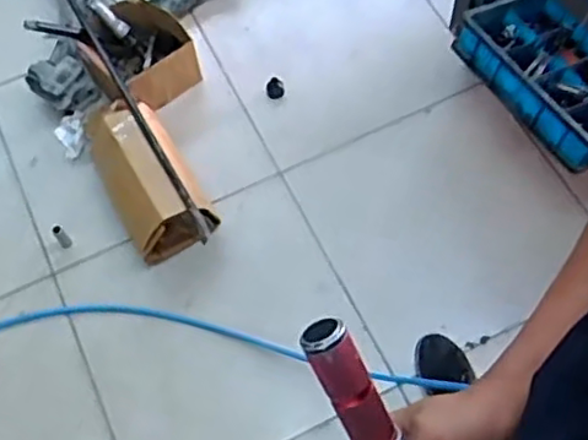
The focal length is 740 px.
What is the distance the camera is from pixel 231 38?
2.003 metres

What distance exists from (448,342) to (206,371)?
0.531 metres

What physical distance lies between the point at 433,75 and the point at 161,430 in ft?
3.888

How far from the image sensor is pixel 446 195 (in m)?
1.725

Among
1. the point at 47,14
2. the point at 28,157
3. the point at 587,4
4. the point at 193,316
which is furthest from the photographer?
the point at 47,14

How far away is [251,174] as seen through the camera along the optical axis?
1.853 metres

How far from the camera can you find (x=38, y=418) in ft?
5.276

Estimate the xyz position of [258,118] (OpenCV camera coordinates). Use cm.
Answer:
(-9.3, -26.5, 193.1)

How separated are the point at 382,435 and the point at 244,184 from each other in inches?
53.24

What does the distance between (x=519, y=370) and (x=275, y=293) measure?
118.6 cm

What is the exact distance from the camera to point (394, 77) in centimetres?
204.6

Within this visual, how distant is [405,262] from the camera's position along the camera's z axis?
1713 millimetres

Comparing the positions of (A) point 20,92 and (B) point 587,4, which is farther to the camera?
(A) point 20,92

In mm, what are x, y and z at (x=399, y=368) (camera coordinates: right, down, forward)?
(235, 330, 1640)

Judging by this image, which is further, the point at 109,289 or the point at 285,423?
the point at 109,289

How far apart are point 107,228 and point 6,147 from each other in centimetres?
38.5

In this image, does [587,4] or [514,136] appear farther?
[514,136]

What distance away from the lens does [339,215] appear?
5.836ft

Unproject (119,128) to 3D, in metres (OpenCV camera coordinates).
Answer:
(-0.414, -0.218, 1.760)

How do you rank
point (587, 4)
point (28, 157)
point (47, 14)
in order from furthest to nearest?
point (47, 14)
point (28, 157)
point (587, 4)

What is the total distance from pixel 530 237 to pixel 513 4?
0.566m

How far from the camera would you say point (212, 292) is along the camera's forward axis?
5.611ft

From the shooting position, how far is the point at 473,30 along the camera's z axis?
5.558 feet
